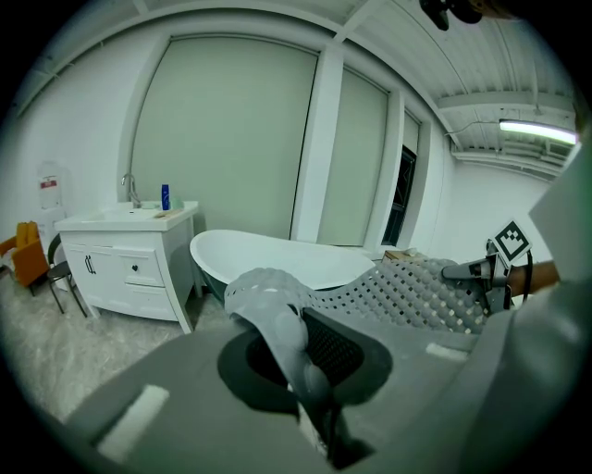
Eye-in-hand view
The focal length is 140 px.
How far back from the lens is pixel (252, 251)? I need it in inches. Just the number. 40.3
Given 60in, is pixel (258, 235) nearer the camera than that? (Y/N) Y
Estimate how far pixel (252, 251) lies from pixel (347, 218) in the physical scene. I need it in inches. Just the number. 41.3
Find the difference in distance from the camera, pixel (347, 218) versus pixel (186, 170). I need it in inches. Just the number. 23.8
